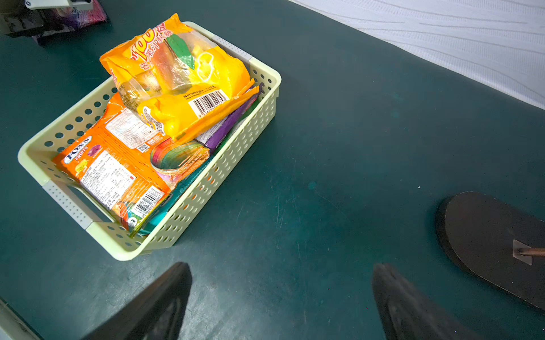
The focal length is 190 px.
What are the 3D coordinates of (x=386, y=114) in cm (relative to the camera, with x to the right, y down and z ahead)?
(21.5, -9.5, 38.1)

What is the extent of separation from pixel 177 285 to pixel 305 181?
0.257 m

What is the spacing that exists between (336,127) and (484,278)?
0.296m

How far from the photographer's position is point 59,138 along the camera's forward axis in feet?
0.863

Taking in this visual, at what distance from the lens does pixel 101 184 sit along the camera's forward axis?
0.249 meters

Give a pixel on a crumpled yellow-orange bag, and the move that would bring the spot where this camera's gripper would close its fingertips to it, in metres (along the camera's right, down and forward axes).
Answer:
(183,85), offset (-0.126, -0.150, 0.157)

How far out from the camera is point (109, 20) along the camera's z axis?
1.503ft

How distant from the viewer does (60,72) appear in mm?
396

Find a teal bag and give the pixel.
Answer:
(171, 201)

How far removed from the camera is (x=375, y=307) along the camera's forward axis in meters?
0.263

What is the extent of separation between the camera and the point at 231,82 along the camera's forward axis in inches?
9.76

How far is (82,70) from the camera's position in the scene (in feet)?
1.313

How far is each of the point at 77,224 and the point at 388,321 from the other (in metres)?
0.412

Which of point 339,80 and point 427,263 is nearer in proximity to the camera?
point 427,263

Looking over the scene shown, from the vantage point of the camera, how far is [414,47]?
1.425 ft

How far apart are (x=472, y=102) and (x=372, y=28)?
262mm

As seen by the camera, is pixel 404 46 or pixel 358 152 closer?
pixel 358 152

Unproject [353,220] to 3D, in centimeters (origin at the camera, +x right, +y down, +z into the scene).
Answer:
(12.1, 8.0, 30.6)

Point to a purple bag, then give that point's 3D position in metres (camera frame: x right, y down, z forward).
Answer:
(233,117), at (-0.067, -0.069, 0.287)

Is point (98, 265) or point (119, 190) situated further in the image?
point (98, 265)
